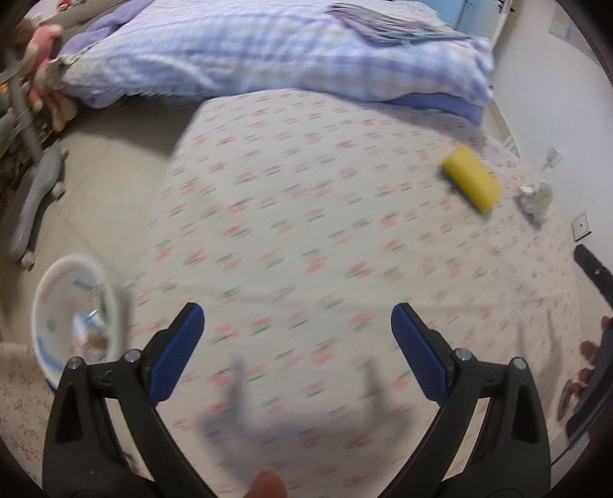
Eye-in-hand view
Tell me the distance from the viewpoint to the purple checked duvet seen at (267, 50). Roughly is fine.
32 cm
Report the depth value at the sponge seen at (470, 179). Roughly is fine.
22 cm
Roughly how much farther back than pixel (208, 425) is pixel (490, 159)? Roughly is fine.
15 cm
